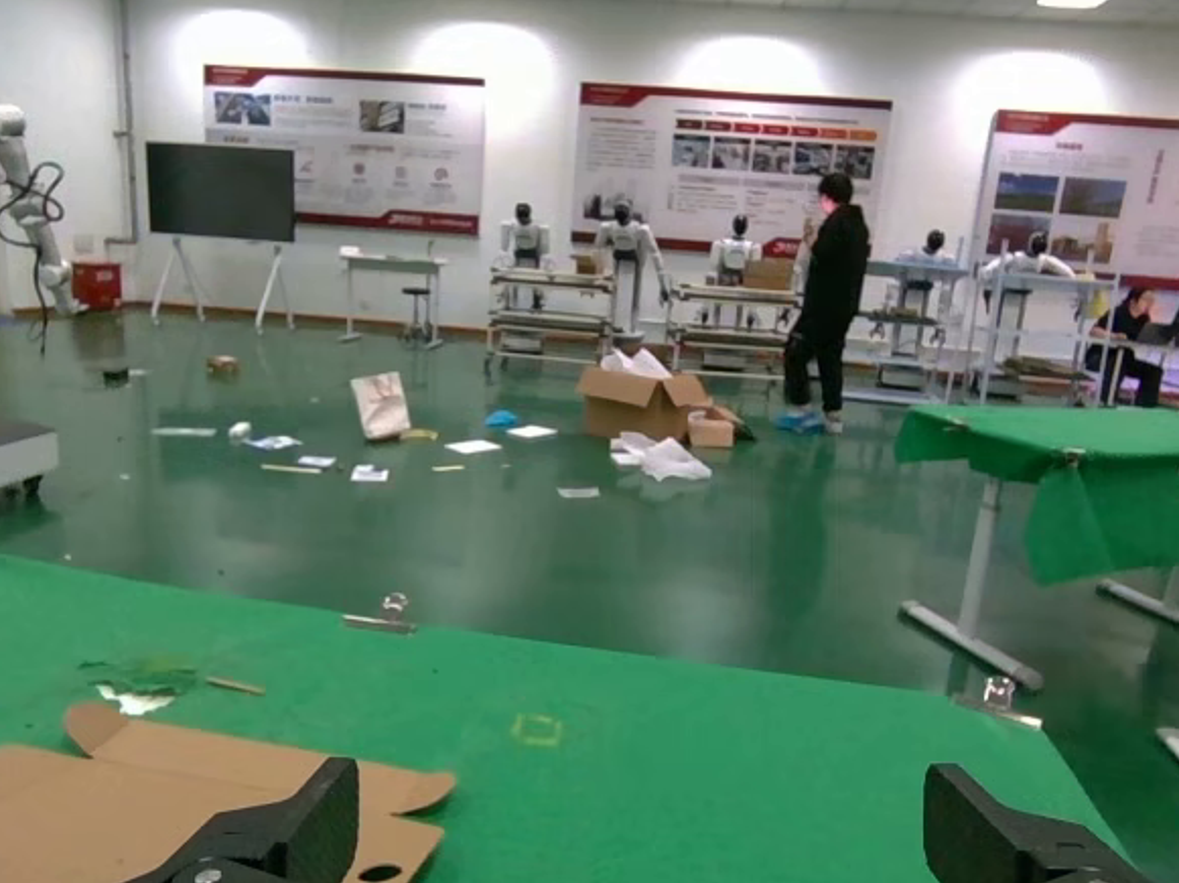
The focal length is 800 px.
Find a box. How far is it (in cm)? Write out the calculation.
Location: (623, 404)
Endpoints: (584, 401), (691, 409)
Size in pixels = √((691 − 584)² + (409 − 401)²) = 107 px
Physical size ≈ 58.5 cm
Distance = focal length × physical size ÷ size in pixels = 800 × 58.5 ÷ 107 = 437.4 cm
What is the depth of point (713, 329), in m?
5.887
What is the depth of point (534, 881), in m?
0.496
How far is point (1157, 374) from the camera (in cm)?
467.3
